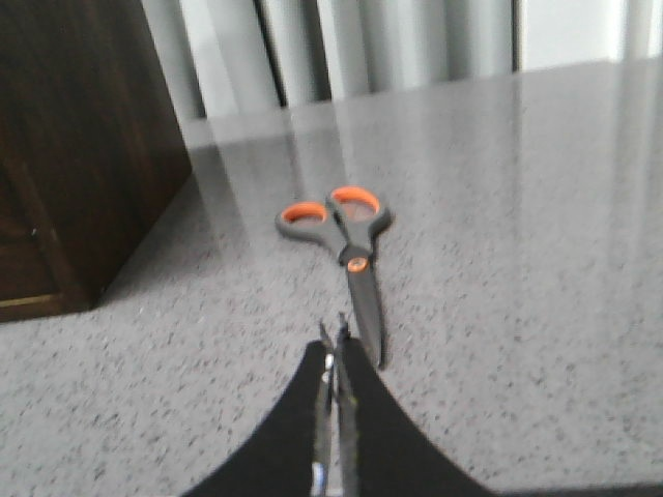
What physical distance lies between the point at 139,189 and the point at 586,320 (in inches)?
12.38

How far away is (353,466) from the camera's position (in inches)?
2.72

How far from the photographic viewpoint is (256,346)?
0.256 m

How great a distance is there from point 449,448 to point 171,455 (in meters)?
0.108

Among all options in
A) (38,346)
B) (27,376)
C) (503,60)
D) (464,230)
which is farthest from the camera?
(503,60)

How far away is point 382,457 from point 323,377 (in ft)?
0.083

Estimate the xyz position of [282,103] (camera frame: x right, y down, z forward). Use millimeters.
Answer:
(-79, -199, 749)

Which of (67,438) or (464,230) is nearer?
(67,438)

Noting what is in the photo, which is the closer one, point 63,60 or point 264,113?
point 63,60

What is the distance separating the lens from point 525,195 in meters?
0.366

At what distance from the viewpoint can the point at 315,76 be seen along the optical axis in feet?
2.369

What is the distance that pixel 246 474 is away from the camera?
0.214 ft

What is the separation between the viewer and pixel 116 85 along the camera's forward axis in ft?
1.193

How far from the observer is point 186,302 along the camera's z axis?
302mm

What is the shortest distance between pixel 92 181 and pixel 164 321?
104mm

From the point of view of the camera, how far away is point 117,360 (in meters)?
0.262

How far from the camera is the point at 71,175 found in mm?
298

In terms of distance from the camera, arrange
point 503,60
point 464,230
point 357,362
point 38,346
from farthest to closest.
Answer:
point 503,60 → point 464,230 → point 38,346 → point 357,362

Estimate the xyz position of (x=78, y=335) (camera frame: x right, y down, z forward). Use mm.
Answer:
(-144, 55, 286)

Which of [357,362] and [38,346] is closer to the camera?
[357,362]

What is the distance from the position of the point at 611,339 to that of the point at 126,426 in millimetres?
214

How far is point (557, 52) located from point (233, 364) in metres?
0.645

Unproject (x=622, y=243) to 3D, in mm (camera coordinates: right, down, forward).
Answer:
(163, 3, 291)
